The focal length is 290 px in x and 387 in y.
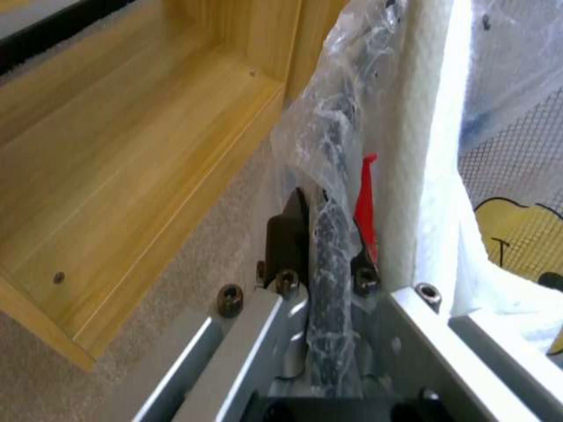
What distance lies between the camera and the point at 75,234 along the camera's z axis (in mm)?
422

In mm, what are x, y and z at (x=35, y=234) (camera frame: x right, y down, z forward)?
(-357, 23, 411)

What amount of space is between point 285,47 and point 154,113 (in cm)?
28.6

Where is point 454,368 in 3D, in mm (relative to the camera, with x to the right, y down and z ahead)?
(40, 27, 65)

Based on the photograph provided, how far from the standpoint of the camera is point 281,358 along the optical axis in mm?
93

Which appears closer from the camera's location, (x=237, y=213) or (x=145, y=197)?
(x=145, y=197)

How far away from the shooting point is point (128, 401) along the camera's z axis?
63mm

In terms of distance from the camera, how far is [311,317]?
0.329 ft

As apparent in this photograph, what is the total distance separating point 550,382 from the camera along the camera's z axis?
0.205 ft

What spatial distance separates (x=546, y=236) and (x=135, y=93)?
630 mm

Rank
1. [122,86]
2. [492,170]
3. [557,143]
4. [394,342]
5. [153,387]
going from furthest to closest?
[122,86] → [492,170] → [557,143] → [394,342] → [153,387]

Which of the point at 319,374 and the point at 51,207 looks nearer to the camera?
the point at 319,374

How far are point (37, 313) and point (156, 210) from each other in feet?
0.641

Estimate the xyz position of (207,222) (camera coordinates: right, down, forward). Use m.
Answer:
(-0.147, 0.014, 0.576)

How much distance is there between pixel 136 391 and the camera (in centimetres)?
6.5

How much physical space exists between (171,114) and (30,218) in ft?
0.850

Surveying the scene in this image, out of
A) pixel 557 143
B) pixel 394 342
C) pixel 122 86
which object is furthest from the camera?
pixel 122 86

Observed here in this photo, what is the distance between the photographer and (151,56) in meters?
0.617

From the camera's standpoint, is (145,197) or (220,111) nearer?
(145,197)

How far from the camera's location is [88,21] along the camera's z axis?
0.744 meters

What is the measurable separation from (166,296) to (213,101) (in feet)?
1.014

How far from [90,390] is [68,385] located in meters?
0.030

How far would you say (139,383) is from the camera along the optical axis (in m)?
0.067
